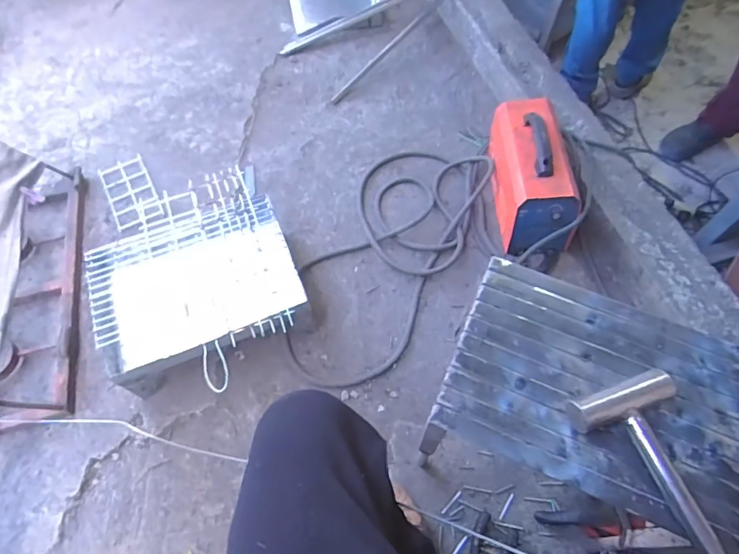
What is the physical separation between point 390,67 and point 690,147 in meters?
1.11

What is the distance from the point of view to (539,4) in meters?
1.83

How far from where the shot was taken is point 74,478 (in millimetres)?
894

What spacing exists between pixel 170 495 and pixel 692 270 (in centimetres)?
115.1

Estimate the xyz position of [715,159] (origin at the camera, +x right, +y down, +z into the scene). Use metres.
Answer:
(1.239, -0.421, 1.590)

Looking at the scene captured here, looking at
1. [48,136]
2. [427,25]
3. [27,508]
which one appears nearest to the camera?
[27,508]

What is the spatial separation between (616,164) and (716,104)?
72.3 centimetres

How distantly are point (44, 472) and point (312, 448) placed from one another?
29.07 inches

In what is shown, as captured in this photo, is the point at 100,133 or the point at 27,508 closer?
the point at 27,508

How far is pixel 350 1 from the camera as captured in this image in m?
1.75

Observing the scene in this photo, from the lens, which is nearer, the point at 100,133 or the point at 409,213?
the point at 409,213

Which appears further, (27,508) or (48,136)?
(48,136)

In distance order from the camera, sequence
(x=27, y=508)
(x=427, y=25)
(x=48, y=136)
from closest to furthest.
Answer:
1. (x=27, y=508)
2. (x=48, y=136)
3. (x=427, y=25)

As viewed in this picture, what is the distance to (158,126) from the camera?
1.39 m

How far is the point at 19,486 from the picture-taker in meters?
0.89

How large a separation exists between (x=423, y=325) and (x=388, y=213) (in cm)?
32.0

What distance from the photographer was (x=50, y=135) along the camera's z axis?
1384mm

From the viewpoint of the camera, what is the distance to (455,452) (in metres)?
0.89

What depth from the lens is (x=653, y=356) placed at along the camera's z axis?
56.3 cm

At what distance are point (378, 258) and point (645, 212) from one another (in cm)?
63.0

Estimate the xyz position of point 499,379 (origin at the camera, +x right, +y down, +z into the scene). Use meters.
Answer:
(0.161, 0.126, 0.557)

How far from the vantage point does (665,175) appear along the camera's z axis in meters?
1.56

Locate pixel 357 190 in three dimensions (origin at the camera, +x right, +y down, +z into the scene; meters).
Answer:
(-0.031, -0.231, 1.217)
